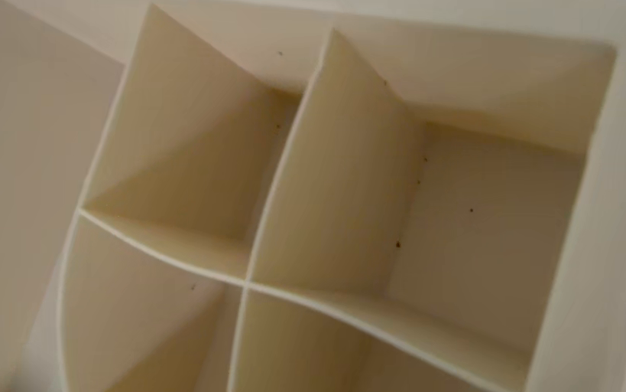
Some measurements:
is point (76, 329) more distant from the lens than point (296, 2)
Yes.

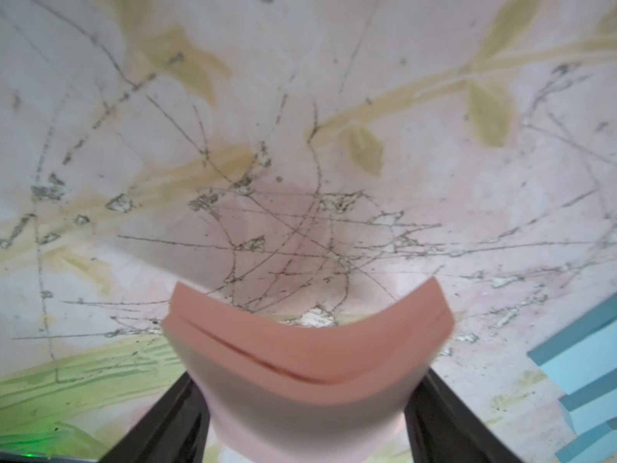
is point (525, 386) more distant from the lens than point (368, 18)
Yes.

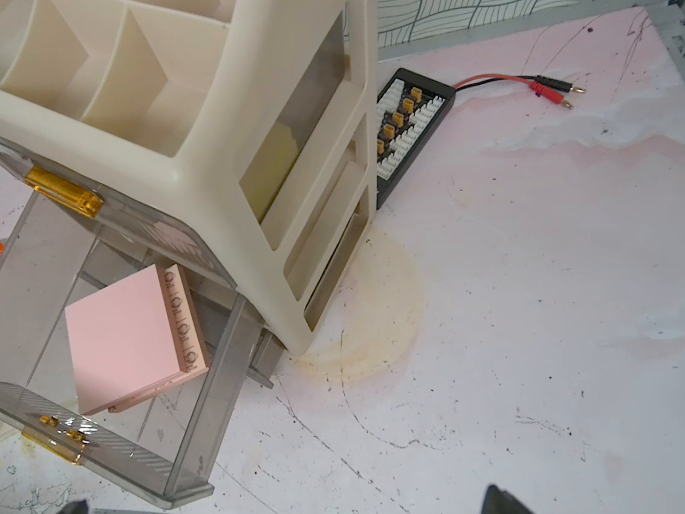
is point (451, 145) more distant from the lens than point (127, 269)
Yes.

